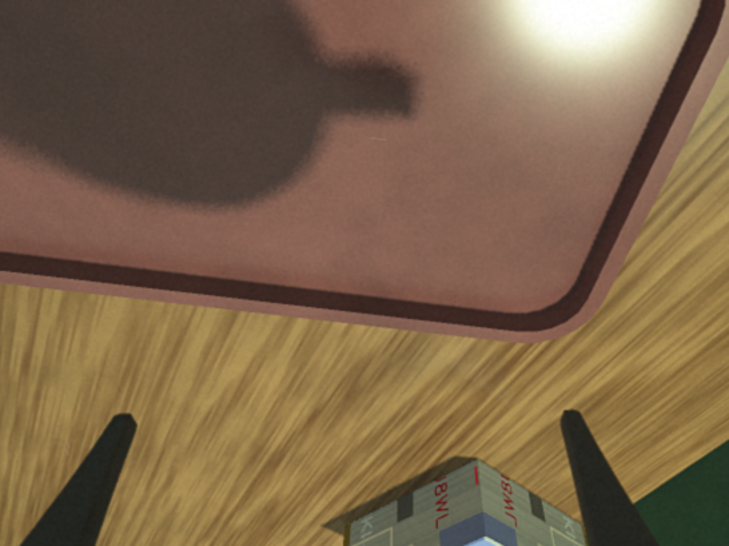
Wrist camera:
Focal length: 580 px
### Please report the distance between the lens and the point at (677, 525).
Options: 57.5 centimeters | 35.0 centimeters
57.5 centimeters

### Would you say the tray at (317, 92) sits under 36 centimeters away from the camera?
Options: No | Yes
Yes

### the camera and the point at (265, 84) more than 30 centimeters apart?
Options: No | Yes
No

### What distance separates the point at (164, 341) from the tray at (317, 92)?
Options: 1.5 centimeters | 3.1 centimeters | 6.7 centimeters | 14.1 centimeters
14.1 centimeters

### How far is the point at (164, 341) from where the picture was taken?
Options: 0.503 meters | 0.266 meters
0.266 meters

